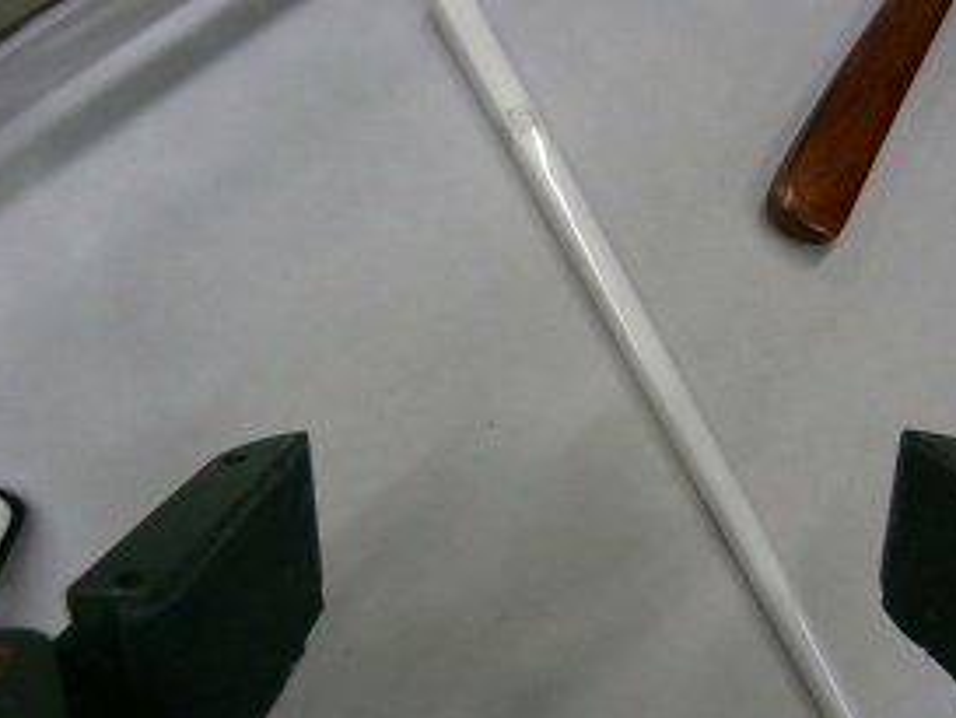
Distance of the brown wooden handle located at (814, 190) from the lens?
The brown wooden handle located at (814, 190) sits about 6 inches away.

